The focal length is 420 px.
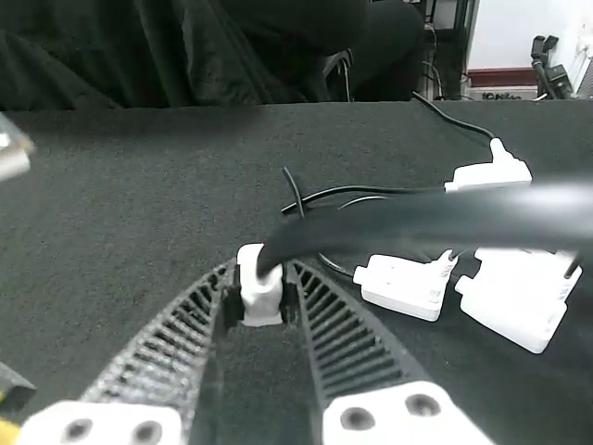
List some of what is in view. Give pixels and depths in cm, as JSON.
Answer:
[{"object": "white plug", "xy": [255, 280], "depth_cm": 11.8}]

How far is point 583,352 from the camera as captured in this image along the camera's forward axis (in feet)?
0.722

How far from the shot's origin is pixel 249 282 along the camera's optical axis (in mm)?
118

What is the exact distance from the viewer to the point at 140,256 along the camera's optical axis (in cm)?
33.3

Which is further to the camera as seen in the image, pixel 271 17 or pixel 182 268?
pixel 271 17

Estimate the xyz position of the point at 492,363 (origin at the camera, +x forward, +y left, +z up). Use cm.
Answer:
(22.6, -10.7, -7.9)

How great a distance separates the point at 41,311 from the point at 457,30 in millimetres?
1188

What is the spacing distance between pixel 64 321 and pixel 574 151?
1.299ft

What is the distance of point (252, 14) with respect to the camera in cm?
43.4

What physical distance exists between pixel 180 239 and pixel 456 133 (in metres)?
0.245

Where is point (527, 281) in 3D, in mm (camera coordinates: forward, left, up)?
(227, -127, -35)

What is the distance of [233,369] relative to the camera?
0.252 m

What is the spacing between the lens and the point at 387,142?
1.197ft

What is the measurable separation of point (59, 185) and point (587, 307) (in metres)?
0.447

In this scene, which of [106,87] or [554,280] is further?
[106,87]

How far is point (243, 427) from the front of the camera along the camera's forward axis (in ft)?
0.749

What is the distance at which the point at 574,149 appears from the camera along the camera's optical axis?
1.043 ft

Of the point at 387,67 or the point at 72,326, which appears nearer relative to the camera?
the point at 72,326
